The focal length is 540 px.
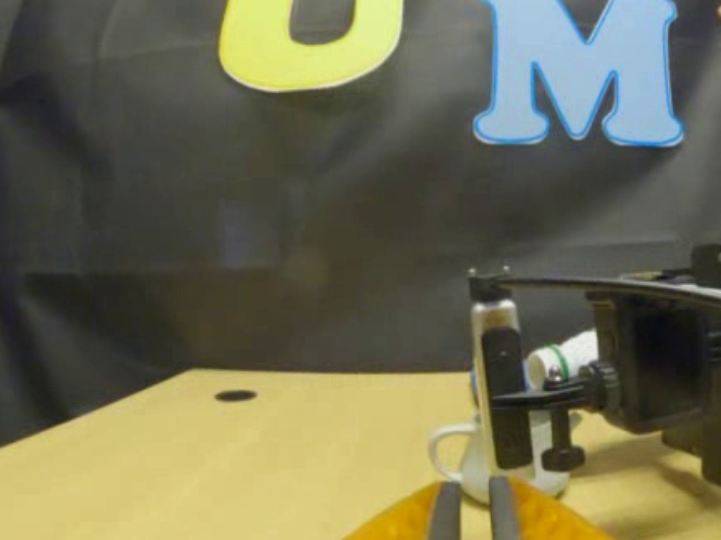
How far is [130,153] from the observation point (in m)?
0.785

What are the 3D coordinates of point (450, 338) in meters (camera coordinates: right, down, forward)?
(0.130, 0.117, 0.786)

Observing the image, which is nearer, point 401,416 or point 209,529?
point 209,529

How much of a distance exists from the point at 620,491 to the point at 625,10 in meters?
0.808

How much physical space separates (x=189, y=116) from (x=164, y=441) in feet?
1.753

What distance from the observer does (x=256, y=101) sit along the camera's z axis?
0.765 metres

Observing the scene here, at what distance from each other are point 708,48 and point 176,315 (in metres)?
1.013

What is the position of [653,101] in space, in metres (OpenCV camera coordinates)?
(0.451, -0.305, 0.717)

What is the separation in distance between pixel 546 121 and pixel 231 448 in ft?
2.129

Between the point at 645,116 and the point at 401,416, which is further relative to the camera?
the point at 645,116

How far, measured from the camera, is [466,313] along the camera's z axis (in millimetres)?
779

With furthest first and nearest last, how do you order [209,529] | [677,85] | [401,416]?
1. [677,85]
2. [401,416]
3. [209,529]

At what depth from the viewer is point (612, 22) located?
71.0 cm

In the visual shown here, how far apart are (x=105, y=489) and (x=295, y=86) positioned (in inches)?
25.46

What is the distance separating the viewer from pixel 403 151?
0.758 m

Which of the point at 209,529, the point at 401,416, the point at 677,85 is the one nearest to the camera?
the point at 209,529

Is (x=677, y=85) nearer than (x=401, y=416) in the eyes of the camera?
No

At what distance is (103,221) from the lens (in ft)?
2.625

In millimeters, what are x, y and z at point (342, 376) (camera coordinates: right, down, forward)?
(-32, 181, 793)

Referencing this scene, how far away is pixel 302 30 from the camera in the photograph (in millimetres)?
755

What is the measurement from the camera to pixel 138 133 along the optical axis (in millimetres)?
781

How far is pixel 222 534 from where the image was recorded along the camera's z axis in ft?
1.047

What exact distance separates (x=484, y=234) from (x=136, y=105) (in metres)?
0.599
